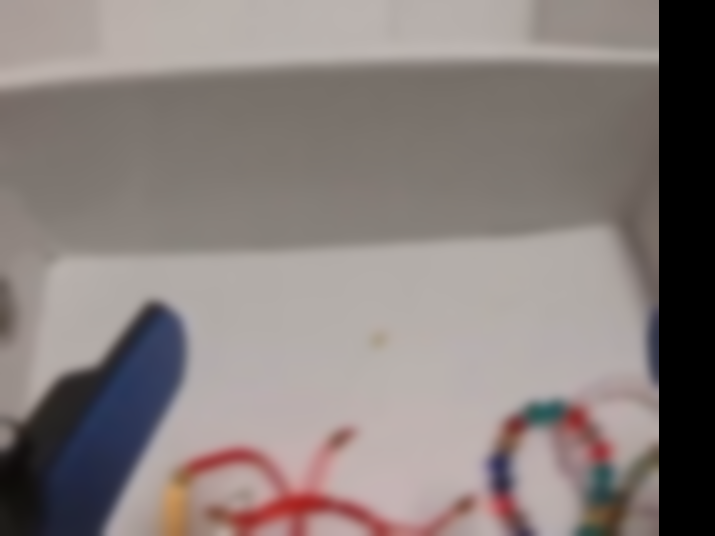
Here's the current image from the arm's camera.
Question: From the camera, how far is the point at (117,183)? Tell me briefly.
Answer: Somewhere near 27.3 cm.

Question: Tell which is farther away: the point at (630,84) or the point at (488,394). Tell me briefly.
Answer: Looks like the point at (488,394).

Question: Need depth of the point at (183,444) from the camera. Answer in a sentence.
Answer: That's 26.8 cm.

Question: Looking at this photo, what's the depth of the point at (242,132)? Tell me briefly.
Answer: Roughly 25.1 cm.

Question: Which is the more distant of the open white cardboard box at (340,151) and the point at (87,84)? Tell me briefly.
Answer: the open white cardboard box at (340,151)

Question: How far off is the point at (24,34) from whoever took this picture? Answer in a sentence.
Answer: It's about 28.3 cm away.

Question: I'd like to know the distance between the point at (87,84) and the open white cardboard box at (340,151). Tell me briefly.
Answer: 11.1 cm or so.

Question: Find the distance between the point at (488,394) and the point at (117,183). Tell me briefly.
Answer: Roughly 19.6 cm.

